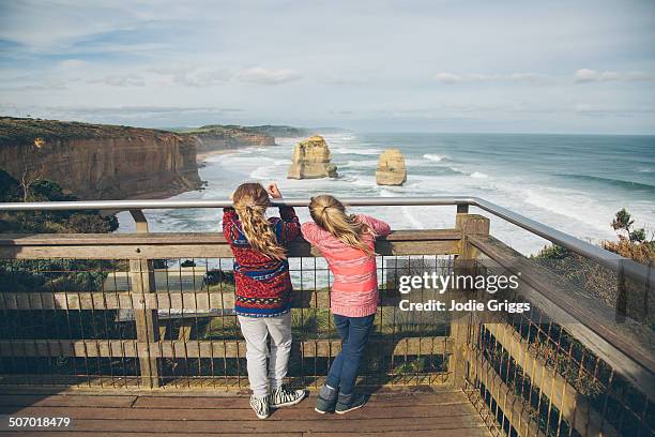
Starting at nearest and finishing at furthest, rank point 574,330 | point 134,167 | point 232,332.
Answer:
point 574,330 → point 232,332 → point 134,167

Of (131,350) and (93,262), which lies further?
(93,262)

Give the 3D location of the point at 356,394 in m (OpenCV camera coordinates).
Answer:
(0.21, 1.23, 3.36)

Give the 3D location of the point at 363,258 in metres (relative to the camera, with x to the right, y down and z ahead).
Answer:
(0.22, 0.24, 2.93)

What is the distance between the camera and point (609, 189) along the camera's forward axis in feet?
162

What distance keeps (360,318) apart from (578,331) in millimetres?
1315

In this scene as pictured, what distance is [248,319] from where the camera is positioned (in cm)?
303

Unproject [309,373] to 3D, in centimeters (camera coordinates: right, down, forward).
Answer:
(-22, 197, 614)

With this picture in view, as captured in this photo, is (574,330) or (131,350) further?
(131,350)

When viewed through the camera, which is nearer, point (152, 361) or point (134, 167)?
point (152, 361)

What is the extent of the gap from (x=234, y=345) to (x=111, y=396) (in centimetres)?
94

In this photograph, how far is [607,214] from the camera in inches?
1449

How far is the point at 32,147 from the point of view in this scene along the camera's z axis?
105ft

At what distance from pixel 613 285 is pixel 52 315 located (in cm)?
900

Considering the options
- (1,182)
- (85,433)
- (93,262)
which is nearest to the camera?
(85,433)

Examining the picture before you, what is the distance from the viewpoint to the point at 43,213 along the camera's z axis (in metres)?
19.5

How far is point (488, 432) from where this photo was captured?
9.86ft

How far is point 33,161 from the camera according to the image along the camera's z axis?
104 ft

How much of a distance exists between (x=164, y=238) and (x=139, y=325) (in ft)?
2.18

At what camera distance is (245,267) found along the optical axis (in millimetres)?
2945

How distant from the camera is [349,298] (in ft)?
9.68

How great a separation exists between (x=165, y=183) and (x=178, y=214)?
50.0ft

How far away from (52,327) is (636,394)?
657cm
